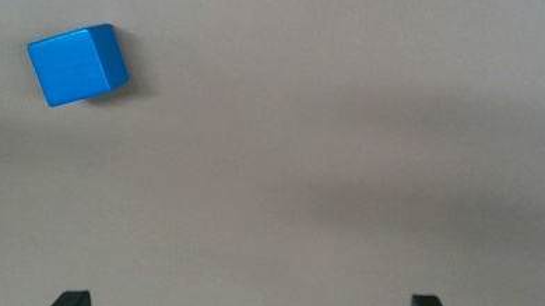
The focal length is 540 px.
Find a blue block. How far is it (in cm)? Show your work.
Pixel: (80, 66)
Edge pixels: (38, 77), (118, 52)
Size in the image = √((118 − 38)² + (77 − 52)²) = 84 px
True size ≈ 6.1 cm
Depth = focal length × true size / size in the image = 540 × 6.1 / 84 = 39.2 cm
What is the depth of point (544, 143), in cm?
46.5
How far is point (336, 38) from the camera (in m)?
0.442
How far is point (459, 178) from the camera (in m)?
0.471
